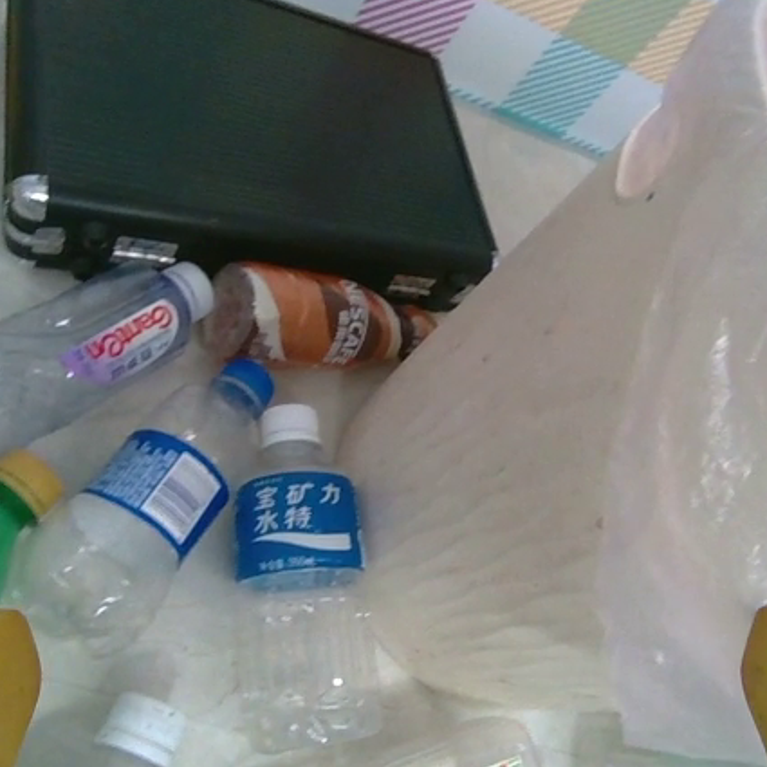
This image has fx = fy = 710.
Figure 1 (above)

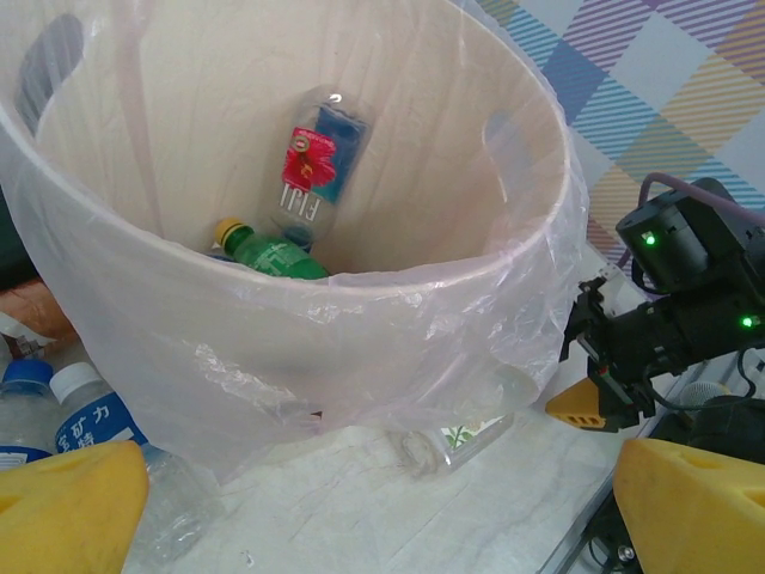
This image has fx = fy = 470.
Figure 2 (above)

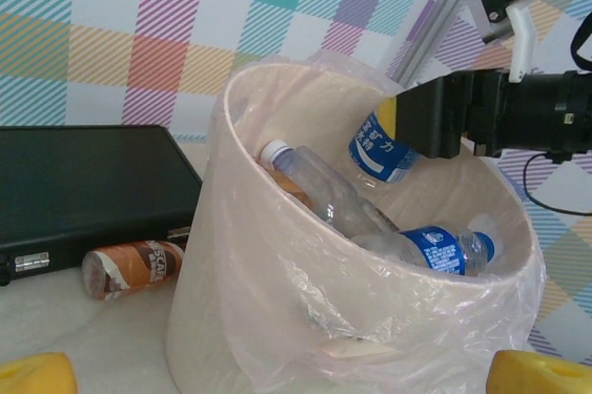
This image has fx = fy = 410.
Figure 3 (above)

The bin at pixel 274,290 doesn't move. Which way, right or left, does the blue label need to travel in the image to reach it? left
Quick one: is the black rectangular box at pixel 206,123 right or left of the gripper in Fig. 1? left
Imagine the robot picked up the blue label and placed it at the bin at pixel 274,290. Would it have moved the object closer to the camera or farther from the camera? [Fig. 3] closer
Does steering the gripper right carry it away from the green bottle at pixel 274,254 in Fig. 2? Yep.
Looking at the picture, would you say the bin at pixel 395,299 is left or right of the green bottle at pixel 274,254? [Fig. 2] right
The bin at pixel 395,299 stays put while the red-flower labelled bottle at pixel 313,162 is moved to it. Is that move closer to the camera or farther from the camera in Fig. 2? closer
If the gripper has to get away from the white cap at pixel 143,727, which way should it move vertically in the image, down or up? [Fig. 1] up
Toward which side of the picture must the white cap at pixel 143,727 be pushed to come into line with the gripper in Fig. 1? right
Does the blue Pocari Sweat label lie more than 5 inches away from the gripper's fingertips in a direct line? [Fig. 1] Yep.
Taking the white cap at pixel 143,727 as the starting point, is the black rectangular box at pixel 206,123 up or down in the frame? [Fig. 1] up
